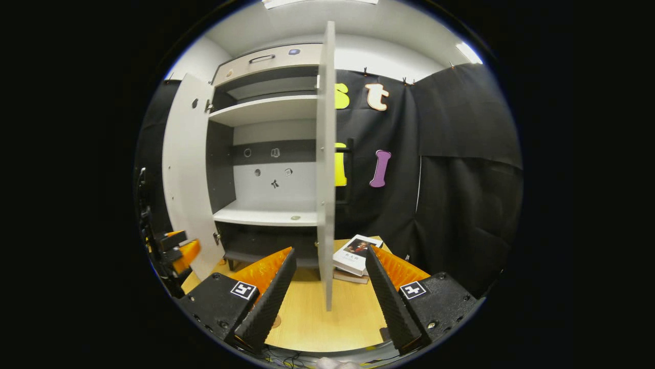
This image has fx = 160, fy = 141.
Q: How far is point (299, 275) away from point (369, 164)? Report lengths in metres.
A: 0.887 metres.
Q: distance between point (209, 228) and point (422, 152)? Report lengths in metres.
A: 1.423 metres.
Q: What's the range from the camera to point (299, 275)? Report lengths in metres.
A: 0.629 metres.
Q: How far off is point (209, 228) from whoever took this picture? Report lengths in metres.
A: 0.485 metres.
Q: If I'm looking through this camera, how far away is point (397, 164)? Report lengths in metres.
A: 1.037 metres.
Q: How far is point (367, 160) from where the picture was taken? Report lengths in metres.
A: 1.018 metres.
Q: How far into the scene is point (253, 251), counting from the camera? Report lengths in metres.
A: 0.604 metres.
